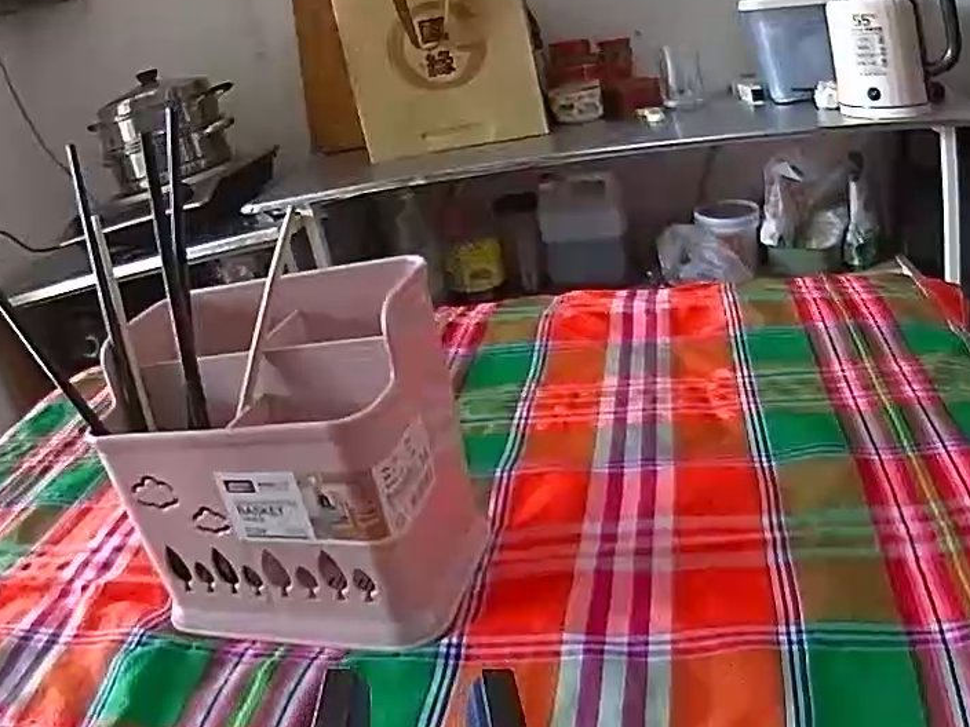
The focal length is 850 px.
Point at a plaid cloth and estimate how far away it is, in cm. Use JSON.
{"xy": [795, 583], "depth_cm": 32.5}
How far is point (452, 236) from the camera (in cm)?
159.9
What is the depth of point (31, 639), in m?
0.426
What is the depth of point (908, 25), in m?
0.914
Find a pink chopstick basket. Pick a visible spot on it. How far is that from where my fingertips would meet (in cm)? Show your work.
Where the fingertips would meet: pixel (416, 718), depth ≈ 12.9 cm
Pink chopstick basket: pixel (328, 521), depth ≈ 33.8 cm
Ahead = object depth - fingertip depth = 33.8 - 12.9 = 20.9 cm
Right of the fingertips ≈ -3.3 cm
Down from the fingertips ≈ -2.2 cm
Straight-line distance = sqrt(ahead^2 + right^2 + down^2) = sqrt(20.9^2 + (-3.3)^2 + (-2.2)^2) = 21.3 cm
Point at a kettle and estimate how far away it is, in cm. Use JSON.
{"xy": [879, 48], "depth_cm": 94.6}
